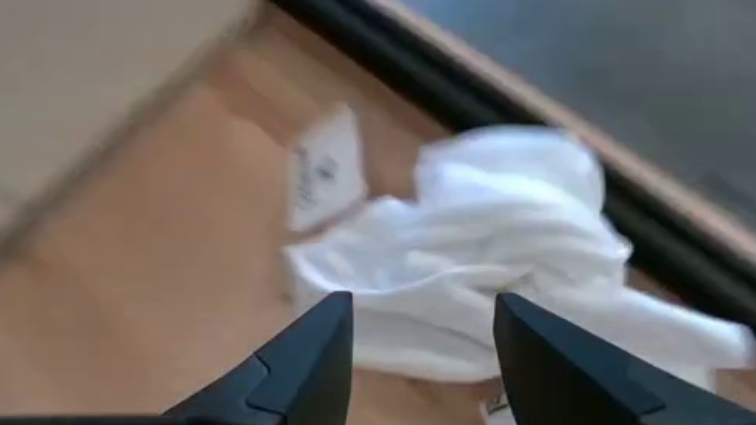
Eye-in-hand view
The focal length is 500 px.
Which is the closer of the two, the small white cloth at (496, 248) or the paper tag at (325, 163)? small white cloth
Teleop here, how wide is the paper tag at (325, 163) so I can set the jaws? Give it in metres. Digits only. 0.032
Work out how far the dark rail at (525, 117) is from the camera's viewpoint. Give it in metres. Digits only. 0.210
